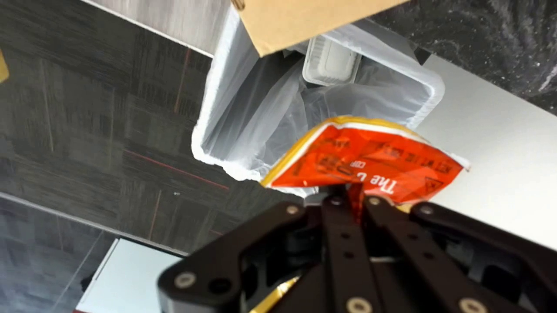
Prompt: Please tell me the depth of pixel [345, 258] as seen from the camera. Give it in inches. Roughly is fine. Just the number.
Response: 3

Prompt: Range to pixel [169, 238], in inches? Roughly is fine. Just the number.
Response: 89

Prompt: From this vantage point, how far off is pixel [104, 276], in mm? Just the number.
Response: 2121

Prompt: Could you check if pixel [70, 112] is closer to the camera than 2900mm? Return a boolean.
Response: True

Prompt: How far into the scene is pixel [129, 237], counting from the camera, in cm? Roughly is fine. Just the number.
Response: 234

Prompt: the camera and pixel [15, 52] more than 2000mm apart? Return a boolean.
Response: False

